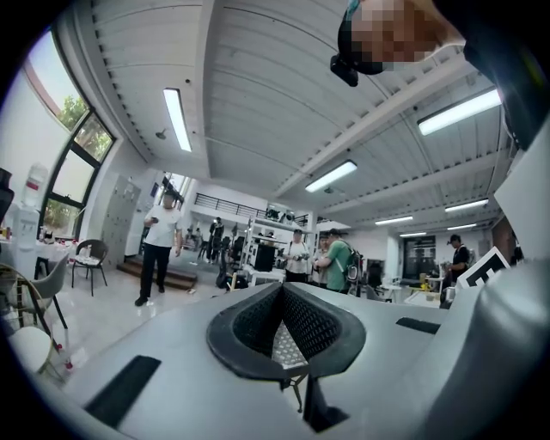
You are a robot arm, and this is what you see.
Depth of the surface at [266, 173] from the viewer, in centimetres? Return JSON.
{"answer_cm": 296.2}

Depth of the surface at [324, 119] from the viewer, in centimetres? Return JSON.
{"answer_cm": 141.6}

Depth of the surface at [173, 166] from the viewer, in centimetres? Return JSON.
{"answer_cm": 284.6}

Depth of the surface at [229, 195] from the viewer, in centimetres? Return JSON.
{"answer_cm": 620.8}

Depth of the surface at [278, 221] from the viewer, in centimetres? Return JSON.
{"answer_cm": 362.8}

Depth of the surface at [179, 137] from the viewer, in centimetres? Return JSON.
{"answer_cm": 149.9}

